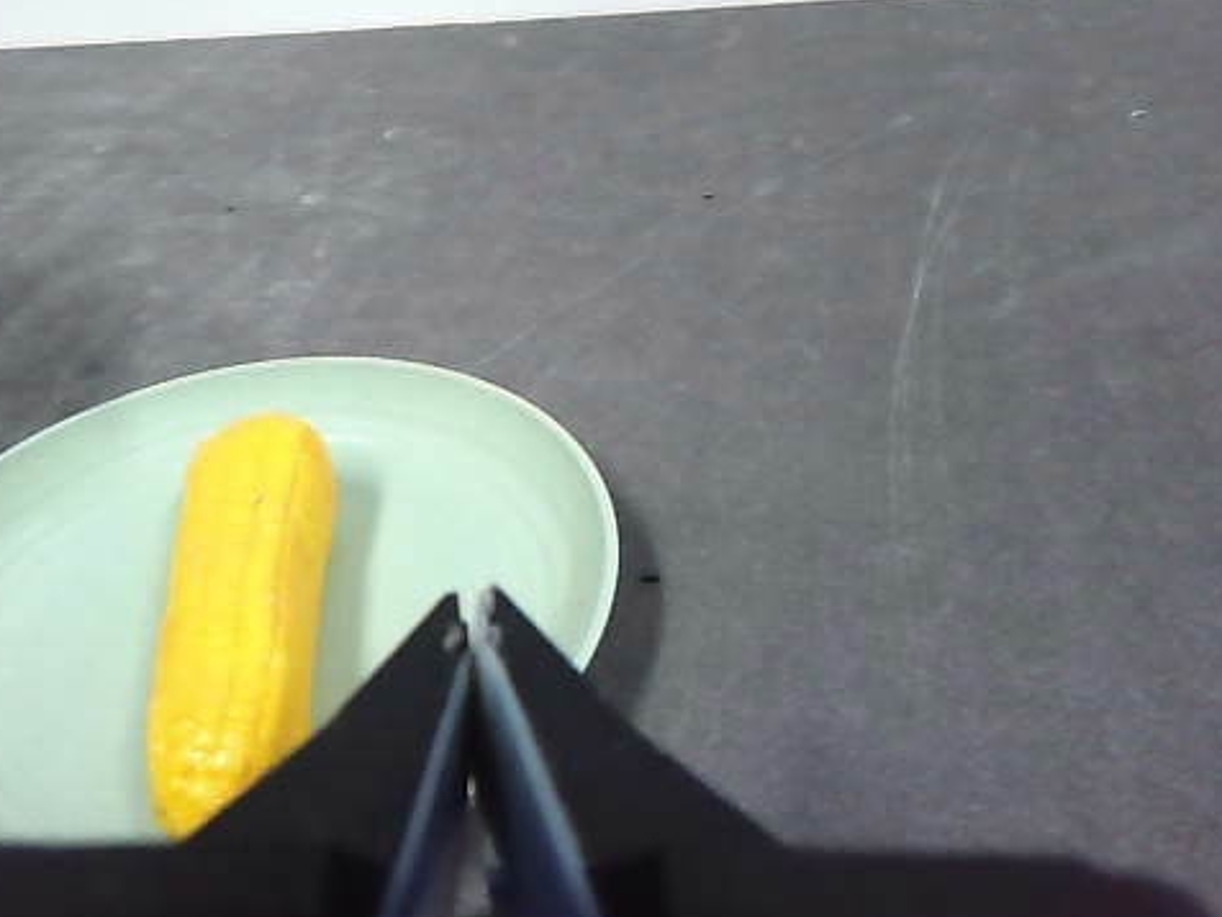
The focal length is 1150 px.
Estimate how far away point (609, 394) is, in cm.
39.0
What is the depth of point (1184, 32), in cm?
60.6
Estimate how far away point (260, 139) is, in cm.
63.6
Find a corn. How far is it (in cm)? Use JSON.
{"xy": [229, 710], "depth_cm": 24.4}
